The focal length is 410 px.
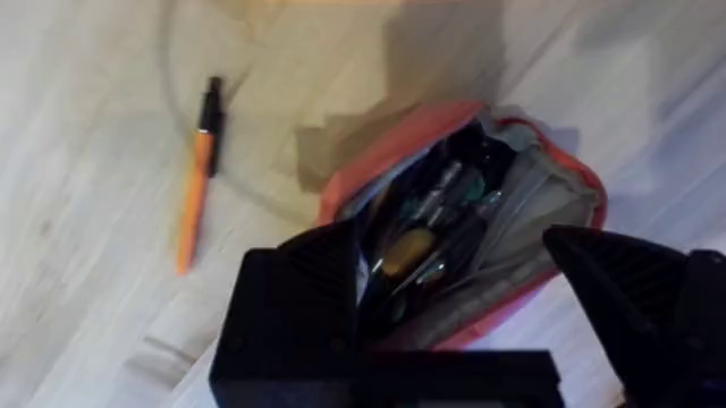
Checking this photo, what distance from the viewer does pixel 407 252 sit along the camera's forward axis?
0.264 meters

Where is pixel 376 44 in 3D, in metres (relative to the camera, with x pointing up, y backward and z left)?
(0.098, -0.248, -0.010)

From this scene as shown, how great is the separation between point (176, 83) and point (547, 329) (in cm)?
32.6

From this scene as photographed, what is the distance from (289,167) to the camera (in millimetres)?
278

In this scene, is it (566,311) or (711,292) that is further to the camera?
(566,311)

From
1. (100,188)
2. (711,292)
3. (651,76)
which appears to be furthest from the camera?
(100,188)

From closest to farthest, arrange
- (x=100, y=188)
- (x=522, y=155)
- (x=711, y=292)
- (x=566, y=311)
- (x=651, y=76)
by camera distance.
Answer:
(x=711, y=292), (x=522, y=155), (x=651, y=76), (x=100, y=188), (x=566, y=311)

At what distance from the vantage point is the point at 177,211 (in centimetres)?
29.1

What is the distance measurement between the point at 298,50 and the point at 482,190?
0.462ft

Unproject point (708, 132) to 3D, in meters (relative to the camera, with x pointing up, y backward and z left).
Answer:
(0.050, -0.271, -0.229)

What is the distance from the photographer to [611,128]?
10.60 inches

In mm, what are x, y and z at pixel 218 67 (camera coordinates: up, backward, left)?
(86, -252, 86)

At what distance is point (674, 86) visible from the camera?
25.9 centimetres

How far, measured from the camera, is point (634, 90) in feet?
0.852

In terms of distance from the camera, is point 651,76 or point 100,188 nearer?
point 651,76

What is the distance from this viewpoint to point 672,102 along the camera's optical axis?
26.3 centimetres

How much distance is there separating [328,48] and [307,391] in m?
0.202

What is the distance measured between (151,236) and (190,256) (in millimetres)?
31

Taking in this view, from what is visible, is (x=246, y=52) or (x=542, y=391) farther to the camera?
(x=246, y=52)

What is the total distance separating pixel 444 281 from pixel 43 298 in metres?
0.305

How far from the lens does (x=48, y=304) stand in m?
0.322

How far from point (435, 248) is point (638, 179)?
5.96 inches

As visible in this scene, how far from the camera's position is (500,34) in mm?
246
